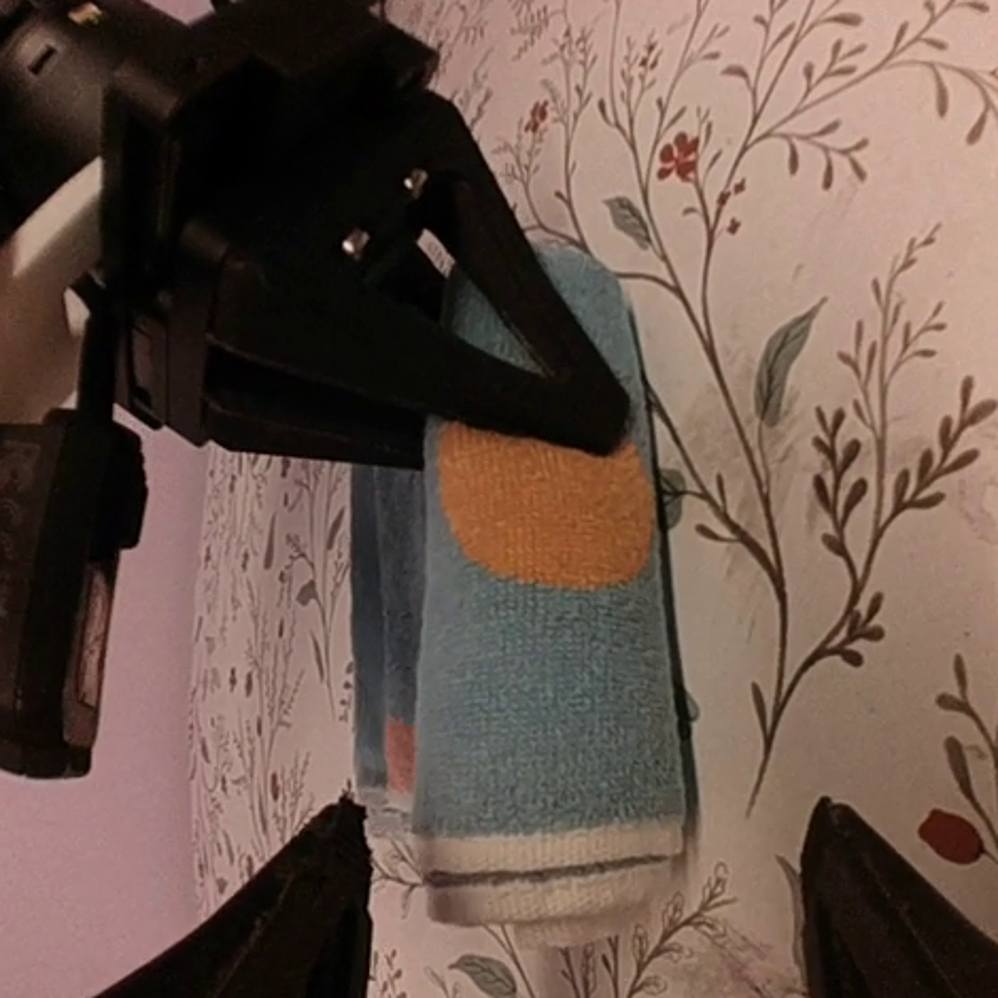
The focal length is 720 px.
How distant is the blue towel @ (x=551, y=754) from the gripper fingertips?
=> 0.7 inches, roughly.
